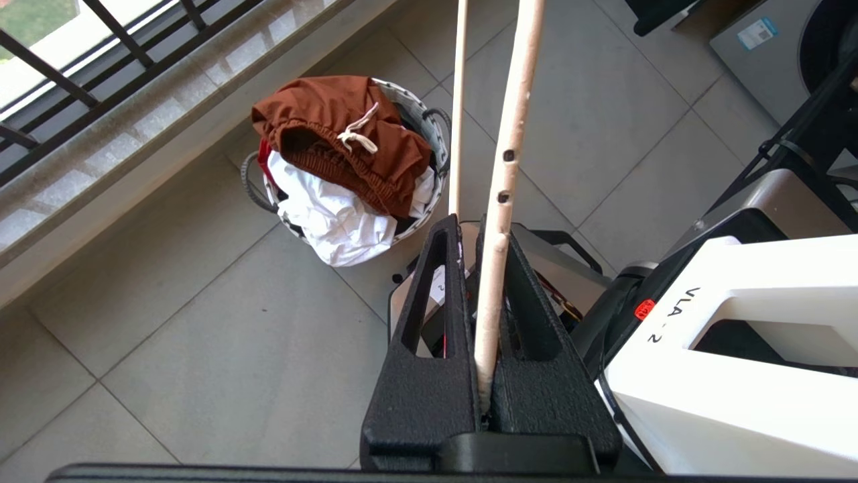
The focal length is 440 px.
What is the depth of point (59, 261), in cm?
101.4
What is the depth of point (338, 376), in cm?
118.1
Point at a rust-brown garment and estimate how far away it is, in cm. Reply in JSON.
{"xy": [299, 118], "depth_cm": 73.8}
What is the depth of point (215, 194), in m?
1.160
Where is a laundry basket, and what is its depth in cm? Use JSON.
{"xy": [415, 113], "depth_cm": 93.6}
